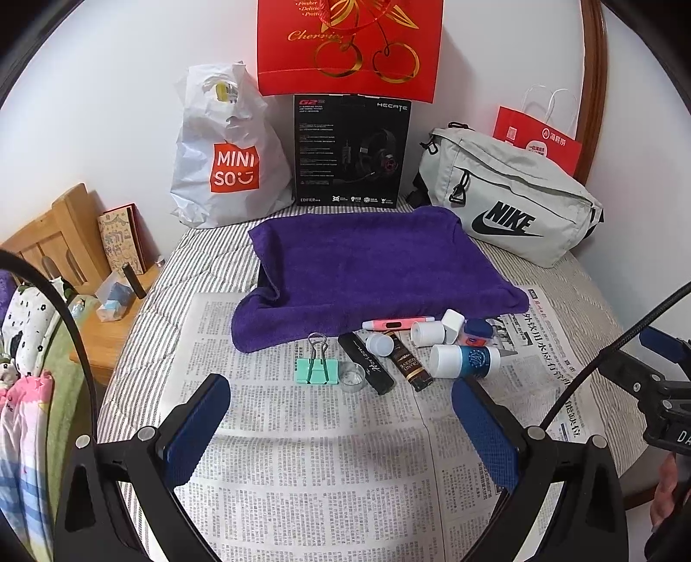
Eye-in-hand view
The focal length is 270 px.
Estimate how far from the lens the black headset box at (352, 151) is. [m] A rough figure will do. 0.44 meters
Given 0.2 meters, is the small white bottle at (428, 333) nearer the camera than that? no
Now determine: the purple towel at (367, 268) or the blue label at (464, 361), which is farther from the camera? the purple towel
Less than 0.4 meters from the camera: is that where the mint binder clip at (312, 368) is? yes
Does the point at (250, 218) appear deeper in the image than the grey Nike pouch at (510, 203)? yes
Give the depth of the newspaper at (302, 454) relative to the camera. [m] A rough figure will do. 0.20 meters
